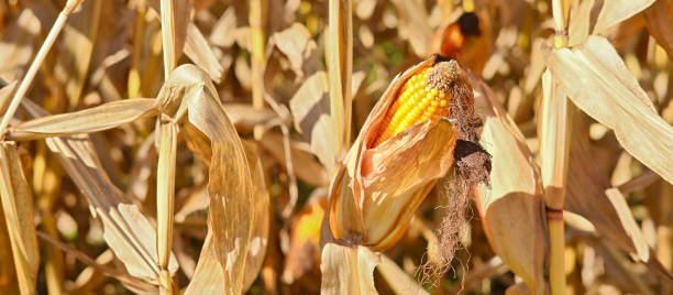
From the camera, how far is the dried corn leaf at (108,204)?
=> 126.6 cm.
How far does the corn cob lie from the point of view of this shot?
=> 111.4 cm.
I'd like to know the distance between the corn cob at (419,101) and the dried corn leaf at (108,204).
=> 37.3 cm.
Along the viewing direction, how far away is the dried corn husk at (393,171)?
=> 115.6 cm.
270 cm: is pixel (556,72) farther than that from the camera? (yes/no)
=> No.
